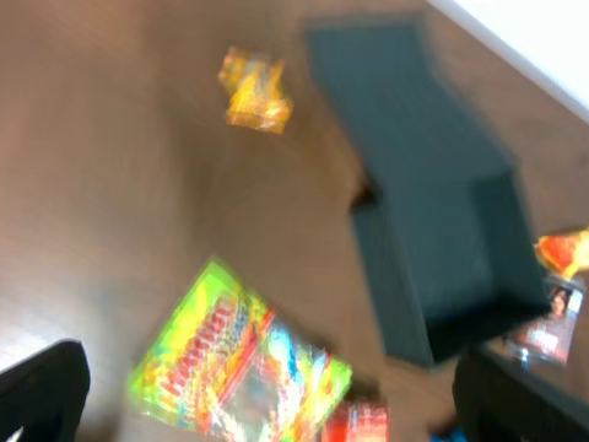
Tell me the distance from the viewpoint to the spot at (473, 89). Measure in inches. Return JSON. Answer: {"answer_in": 23.0}
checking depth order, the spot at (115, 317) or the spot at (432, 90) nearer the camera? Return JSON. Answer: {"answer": "spot at (115, 317)"}
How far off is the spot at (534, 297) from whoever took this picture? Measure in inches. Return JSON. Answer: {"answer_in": 18.9}
